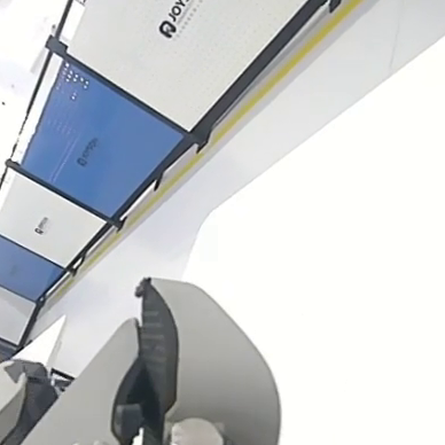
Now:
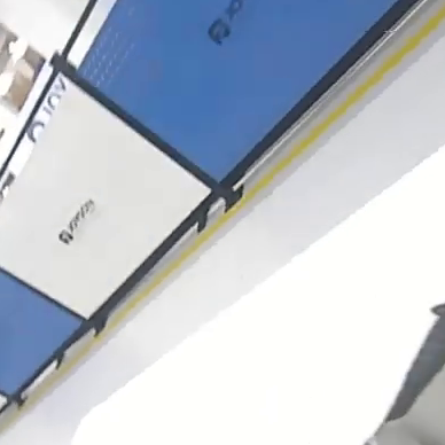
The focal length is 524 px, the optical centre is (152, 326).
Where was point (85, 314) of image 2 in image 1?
[187, 126]
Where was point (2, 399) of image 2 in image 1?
[102, 222]
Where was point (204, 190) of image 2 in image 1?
out of view
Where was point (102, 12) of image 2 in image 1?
out of view
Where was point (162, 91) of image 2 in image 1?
out of view
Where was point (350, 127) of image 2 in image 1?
out of view
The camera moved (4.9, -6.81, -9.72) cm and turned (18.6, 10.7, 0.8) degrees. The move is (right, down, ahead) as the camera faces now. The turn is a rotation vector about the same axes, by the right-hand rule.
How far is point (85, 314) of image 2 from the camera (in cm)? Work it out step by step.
Match in image 1: (187, 126)
Lens distortion: small
With the camera's turn undone = (187, 126) rotated by (-18.6, -10.7, -0.8) degrees = (87, 305)
Parallax in y = 305 - 314 = -9 px, too small to triangulate
Depth by eye ≈ 320.8 cm
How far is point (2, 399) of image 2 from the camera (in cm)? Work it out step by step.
Match in image 1: (102, 222)
Lens distortion: small
With the camera's turn undone = (102, 222) rotated by (-18.6, -10.7, -0.8) degrees = (0, 395)
Parallax in y = 395 - 399 = -4 px, too small to triangulate
Depth by eye ≈ 386.5 cm
